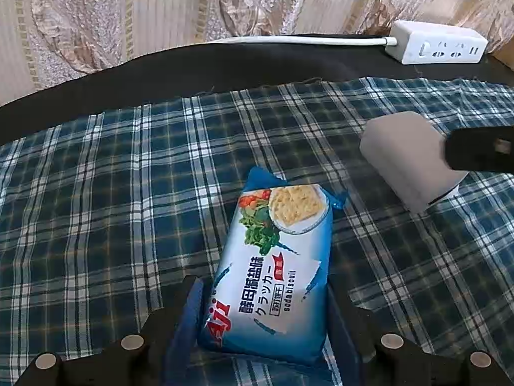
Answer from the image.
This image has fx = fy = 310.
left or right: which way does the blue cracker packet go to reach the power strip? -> right
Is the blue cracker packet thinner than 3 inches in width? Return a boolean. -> True
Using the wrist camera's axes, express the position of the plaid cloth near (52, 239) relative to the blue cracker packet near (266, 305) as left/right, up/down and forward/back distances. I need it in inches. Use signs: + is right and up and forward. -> (-4.8, +0.6, +1.6)
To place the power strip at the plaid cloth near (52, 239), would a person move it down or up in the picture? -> down
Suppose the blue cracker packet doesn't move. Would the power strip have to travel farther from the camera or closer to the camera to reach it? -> closer
